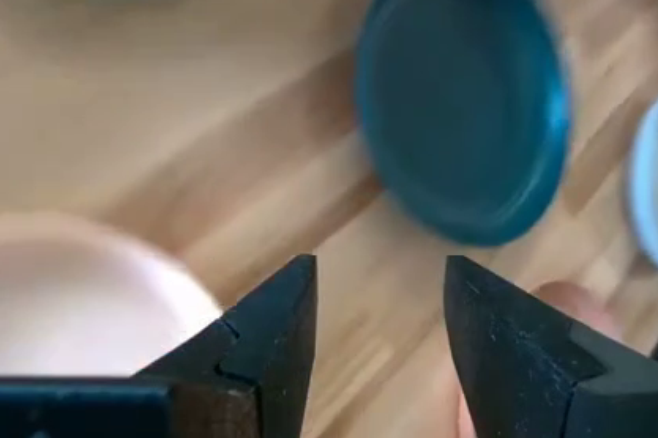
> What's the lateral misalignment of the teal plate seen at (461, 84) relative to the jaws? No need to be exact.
right 7 cm
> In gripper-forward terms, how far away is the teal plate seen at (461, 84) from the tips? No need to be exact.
26 cm
